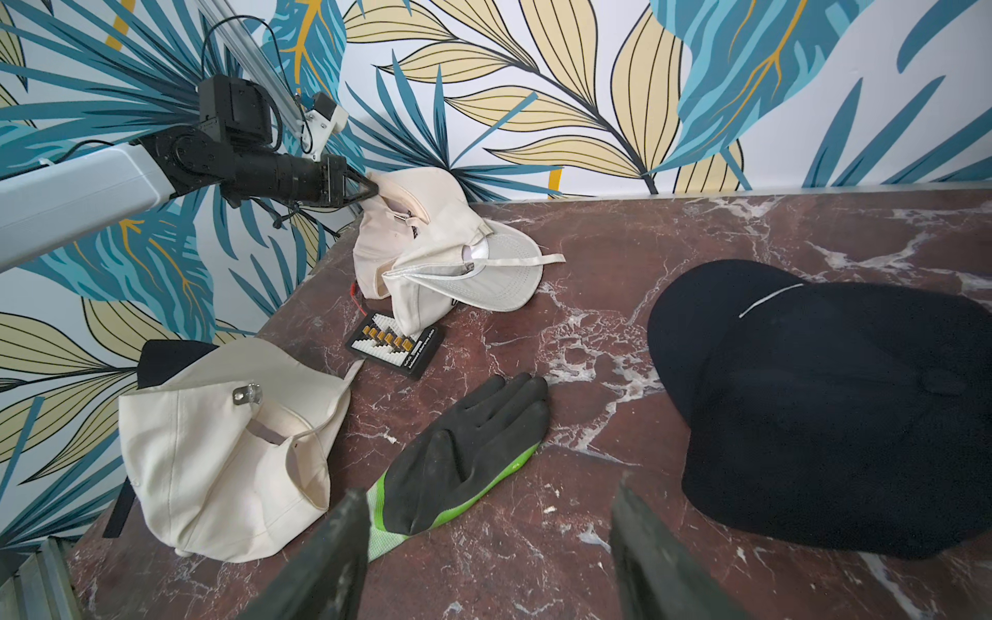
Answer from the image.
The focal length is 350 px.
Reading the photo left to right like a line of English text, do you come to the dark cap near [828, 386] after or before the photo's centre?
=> After.
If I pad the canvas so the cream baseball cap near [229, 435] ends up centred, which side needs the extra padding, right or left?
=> Left.
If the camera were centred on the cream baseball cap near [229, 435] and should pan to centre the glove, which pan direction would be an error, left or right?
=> Left.
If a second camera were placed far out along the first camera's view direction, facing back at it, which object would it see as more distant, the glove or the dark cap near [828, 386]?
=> The dark cap.
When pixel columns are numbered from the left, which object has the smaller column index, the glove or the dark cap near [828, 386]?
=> The glove.
